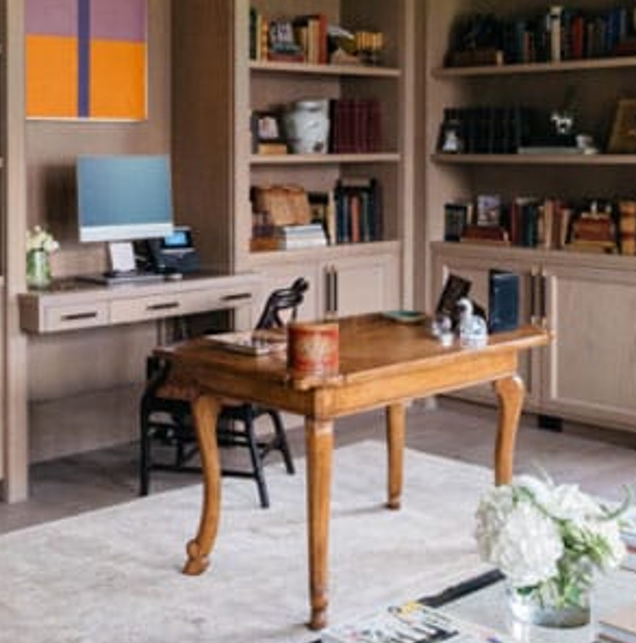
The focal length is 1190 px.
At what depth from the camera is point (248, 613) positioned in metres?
3.46

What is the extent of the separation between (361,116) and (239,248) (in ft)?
3.49

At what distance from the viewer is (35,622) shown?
3456mm

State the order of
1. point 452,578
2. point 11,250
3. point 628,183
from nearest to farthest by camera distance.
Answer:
point 452,578 → point 11,250 → point 628,183

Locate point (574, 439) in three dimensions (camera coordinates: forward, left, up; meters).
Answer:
(5.40, -1.16, -0.53)

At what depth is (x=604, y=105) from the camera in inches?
219

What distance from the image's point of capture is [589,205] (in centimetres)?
538

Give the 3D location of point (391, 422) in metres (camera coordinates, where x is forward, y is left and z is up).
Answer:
(4.32, -0.27, -0.35)

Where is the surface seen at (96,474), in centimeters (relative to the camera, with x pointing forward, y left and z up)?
(496, 88, -60)

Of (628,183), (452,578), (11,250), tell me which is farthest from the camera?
(628,183)

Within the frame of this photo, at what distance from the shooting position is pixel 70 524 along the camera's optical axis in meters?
4.29

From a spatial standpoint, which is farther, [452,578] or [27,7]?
[27,7]

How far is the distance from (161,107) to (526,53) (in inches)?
68.1

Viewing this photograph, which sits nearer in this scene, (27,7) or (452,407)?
(27,7)

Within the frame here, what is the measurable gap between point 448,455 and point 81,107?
7.11ft

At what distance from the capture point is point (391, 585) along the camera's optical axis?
3636 mm

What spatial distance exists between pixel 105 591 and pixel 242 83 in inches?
93.7

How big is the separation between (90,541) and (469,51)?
3.03 meters

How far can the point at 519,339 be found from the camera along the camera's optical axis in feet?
12.5

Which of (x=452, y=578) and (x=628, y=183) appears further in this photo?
(x=628, y=183)

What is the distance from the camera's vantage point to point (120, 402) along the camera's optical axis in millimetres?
5438

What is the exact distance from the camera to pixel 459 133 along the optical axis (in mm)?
5862

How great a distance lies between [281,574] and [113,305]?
1.37 metres
